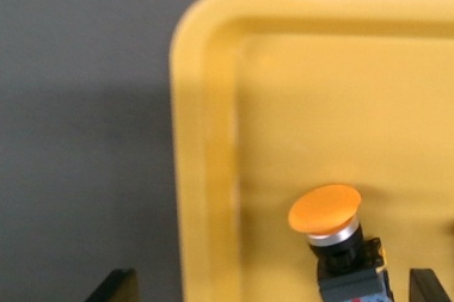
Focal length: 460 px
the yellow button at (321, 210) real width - 3.5 cm
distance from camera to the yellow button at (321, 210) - 23.6 cm
